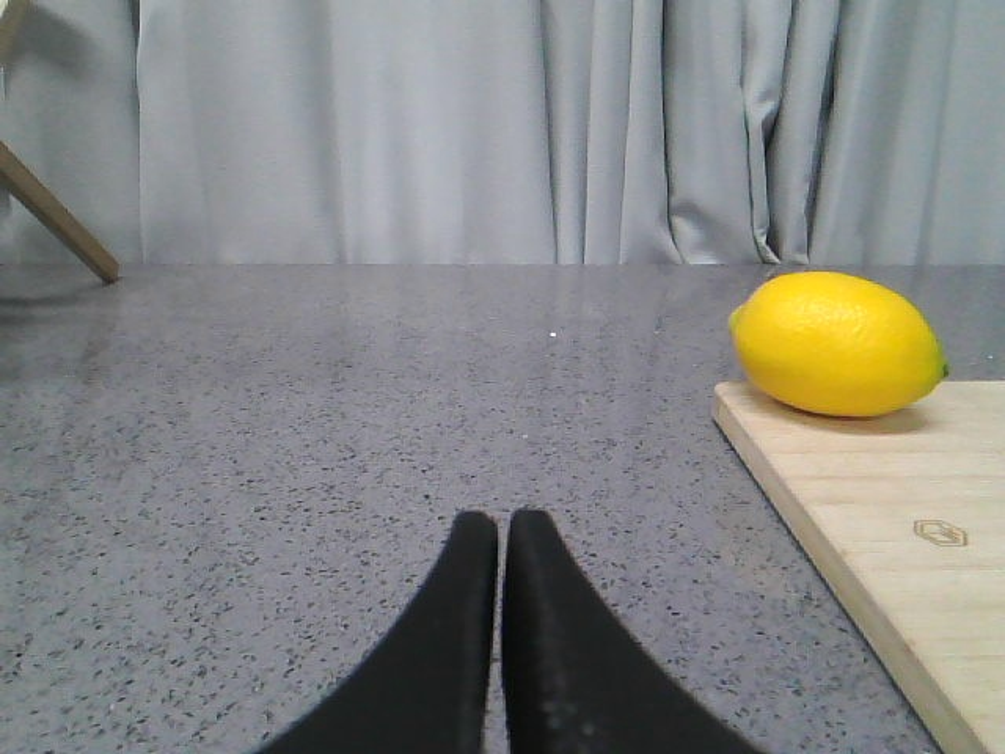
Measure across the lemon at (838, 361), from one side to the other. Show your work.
Physical span ≈ 6.4 cm
Edge pixels: (838, 274), (838, 417)
Span in pixels = 417 - 274 = 143 px
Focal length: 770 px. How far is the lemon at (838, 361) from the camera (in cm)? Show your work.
Depth = focal length · physical span / span in pixels = 770 · 6.4 / 143 = 34.5 cm
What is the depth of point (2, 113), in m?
0.65
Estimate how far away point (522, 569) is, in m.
0.09
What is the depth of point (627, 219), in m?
0.70
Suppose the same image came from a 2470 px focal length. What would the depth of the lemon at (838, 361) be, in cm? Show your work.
Depth = focal length · physical span / span in pixels = 2470 · 6.4 / 143 = 110.5 cm
